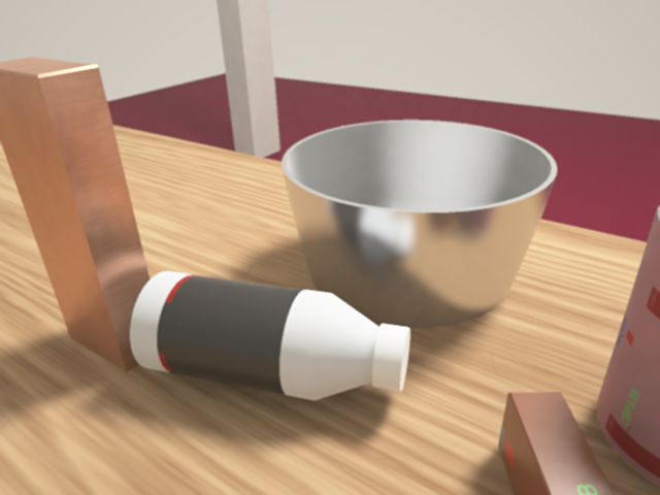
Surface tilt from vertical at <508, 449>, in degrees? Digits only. 0
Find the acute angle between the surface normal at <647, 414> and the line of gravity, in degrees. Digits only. 90
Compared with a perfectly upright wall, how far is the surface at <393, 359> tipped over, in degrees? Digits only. 38
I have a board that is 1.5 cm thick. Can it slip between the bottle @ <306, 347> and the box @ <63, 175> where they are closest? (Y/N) N
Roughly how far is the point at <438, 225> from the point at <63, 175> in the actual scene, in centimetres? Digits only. 17.6
